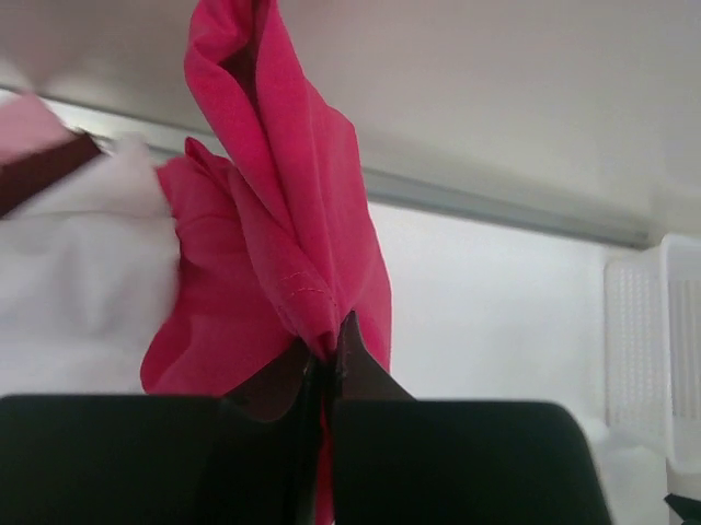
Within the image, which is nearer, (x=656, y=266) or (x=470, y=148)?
(x=470, y=148)

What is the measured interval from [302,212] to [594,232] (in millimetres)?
737

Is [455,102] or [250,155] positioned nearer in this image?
[250,155]

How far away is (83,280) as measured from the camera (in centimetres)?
23.0

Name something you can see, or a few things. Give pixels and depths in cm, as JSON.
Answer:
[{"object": "white shirt", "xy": [77, 275], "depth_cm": 23.0}, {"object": "red shirt", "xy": [279, 252], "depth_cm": 12.5}]

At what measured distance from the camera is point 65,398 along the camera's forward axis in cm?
3.4

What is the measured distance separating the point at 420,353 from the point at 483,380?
114 mm

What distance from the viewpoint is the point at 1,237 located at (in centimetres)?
22.4

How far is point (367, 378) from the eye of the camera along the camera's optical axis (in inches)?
3.41

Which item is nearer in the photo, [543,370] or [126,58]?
[126,58]

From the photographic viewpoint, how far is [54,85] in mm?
317

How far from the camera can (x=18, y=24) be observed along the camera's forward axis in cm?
27.4

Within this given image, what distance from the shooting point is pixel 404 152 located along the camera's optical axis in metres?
0.464

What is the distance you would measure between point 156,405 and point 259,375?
0.183ft

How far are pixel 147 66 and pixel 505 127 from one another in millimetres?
316

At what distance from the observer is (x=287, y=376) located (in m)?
0.087

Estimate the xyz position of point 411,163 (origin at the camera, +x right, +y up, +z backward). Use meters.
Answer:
(0.070, 0.118, -0.493)

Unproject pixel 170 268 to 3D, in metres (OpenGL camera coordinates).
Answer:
(-0.097, -0.001, -0.230)
